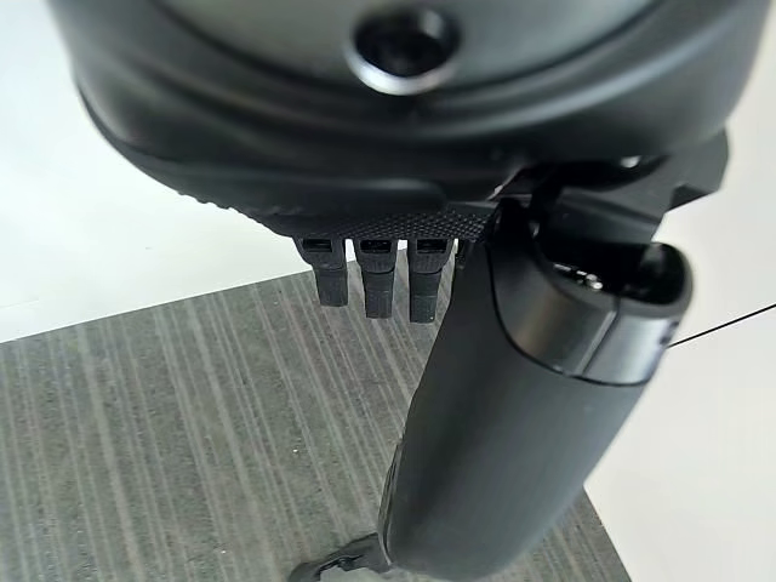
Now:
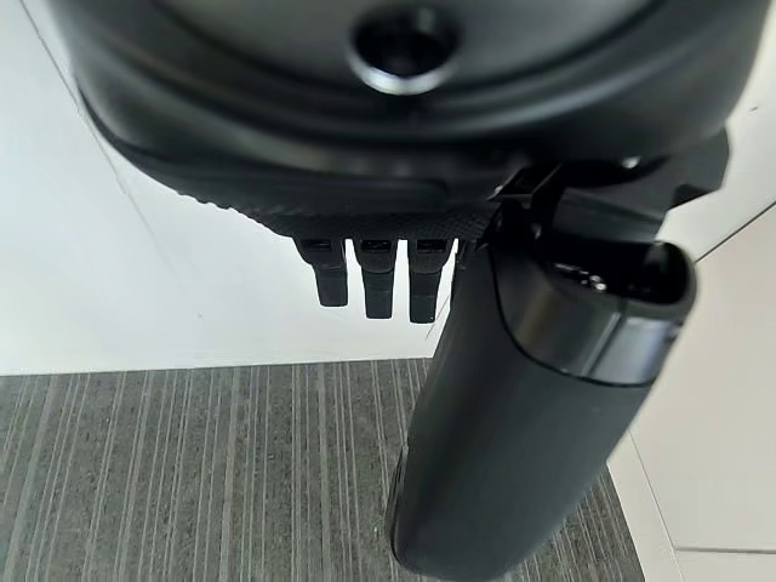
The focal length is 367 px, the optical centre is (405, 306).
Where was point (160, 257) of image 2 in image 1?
out of view
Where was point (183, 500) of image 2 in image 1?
[57, 484]
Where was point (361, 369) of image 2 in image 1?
[241, 297]
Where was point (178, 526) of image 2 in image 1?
[60, 512]
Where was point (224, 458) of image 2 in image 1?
[95, 429]
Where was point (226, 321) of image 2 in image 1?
[29, 266]
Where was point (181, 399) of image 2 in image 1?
[17, 379]
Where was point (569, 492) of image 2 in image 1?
on the gripper
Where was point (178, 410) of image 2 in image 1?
[18, 392]
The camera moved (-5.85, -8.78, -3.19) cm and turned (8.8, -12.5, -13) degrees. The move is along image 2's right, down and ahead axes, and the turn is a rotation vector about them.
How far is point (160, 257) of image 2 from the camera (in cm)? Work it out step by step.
Same point in image 1: out of view, so can't triangulate
Depth ≈ 43.0 cm
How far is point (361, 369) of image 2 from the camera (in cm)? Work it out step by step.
Same point in image 1: (241, 297)
Lens distortion: small
With the camera's turn undone = (241, 297) rotated by (-8.8, 12.5, 13) degrees = (329, 326)
Parallax in y = 326 - 369 = -43 px
Pixels from centre = 326 - 306 = 20 px
Depth = (focal length · move down - pixels from centre · move ahead) / parallax = (367 · (-8.78) - 20 · (-3.19)) / (-43) = (-3222.26 - (-63.8)) / (-43) = -3158.46 / (-43) = 73.5 cm
